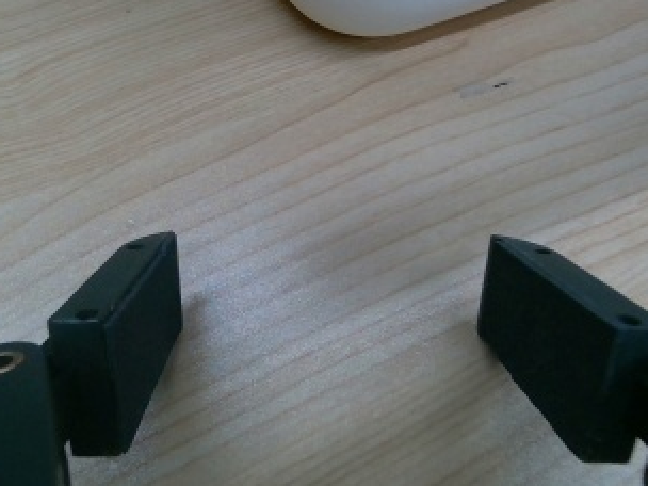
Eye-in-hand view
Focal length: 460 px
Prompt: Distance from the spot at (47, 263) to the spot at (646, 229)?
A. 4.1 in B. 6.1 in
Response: B. 6.1 in

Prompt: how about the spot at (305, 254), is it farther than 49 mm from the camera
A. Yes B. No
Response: A. Yes

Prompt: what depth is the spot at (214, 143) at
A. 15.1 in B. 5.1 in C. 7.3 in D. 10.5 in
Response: B. 5.1 in

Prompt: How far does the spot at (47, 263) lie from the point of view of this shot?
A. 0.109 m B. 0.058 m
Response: A. 0.109 m

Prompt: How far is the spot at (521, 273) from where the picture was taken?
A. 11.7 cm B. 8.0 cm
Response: B. 8.0 cm

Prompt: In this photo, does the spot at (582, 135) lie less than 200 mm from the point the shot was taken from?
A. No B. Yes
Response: B. Yes

